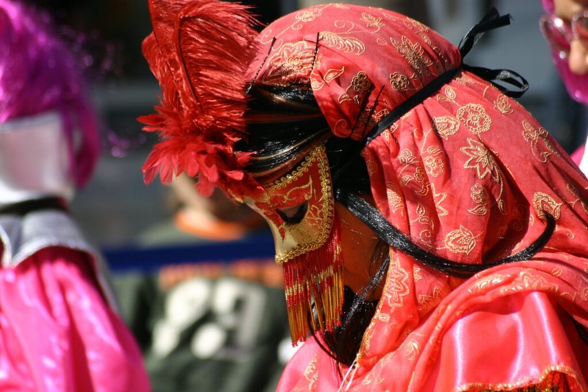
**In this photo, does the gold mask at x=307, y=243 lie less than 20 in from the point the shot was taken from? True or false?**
False

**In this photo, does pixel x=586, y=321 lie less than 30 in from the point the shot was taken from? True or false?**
False

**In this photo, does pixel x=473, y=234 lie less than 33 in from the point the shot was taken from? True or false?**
False

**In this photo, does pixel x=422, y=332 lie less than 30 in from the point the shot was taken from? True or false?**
False

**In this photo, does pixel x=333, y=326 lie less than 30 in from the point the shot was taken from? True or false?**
False

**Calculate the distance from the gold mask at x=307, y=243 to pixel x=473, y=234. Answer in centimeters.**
17 cm

